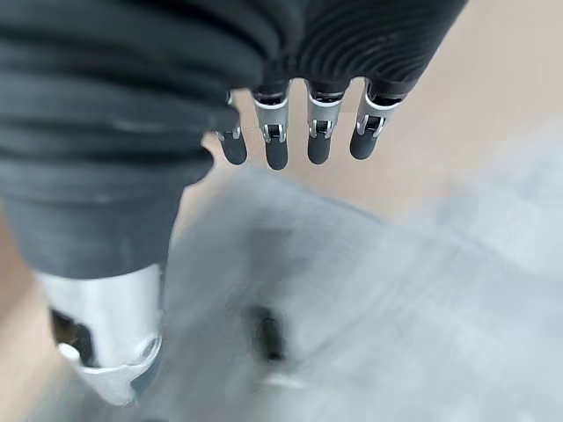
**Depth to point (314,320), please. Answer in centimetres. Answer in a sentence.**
Point (314,320) is at a depth of 60.2 centimetres.

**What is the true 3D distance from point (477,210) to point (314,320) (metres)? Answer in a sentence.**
Point (477,210) and point (314,320) are 0.446 metres apart.

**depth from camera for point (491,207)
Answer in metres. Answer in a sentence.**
Along the camera's viewing axis, point (491,207) is 0.633 metres out.

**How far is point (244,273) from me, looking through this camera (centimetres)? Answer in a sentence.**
Point (244,273) has a depth from the camera of 62.3 centimetres.

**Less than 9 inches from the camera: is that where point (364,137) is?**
Yes.

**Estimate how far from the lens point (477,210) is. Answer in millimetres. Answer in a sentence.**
From where the picture was taken, point (477,210) is about 633 millimetres away.

